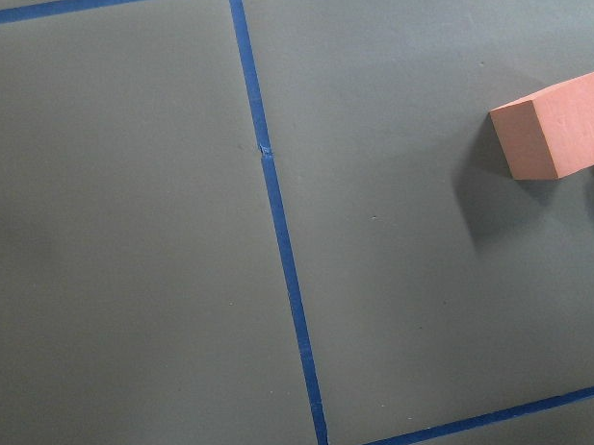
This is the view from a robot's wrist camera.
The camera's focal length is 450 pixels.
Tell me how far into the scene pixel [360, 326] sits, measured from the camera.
0.372 meters
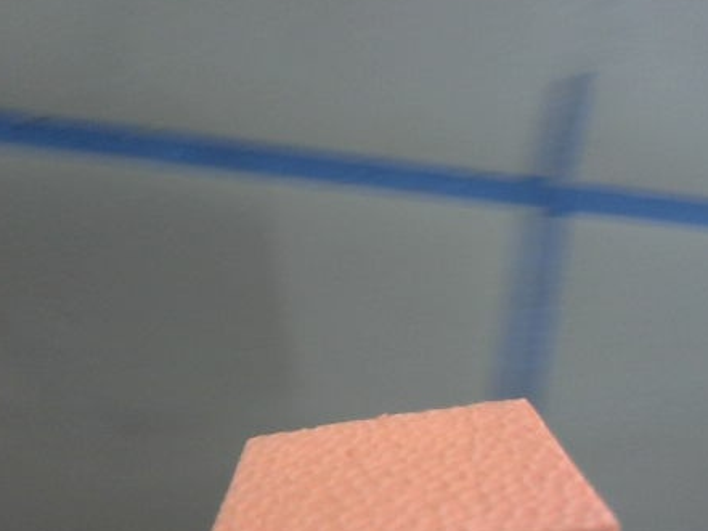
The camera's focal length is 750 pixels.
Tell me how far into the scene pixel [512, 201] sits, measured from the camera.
0.251 meters
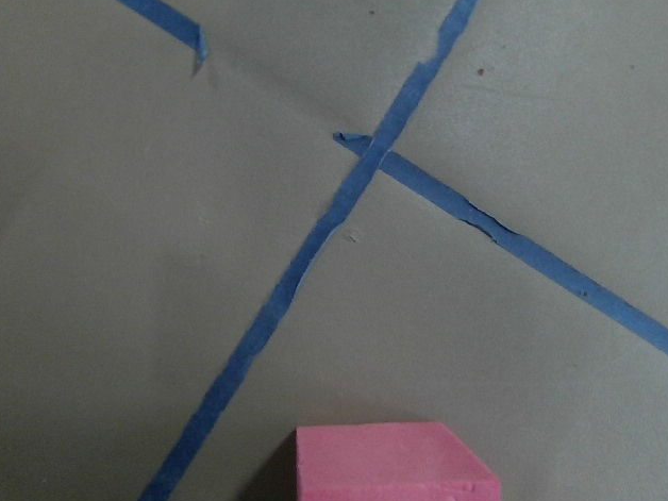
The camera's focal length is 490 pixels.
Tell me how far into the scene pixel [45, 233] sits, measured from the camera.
0.199 meters
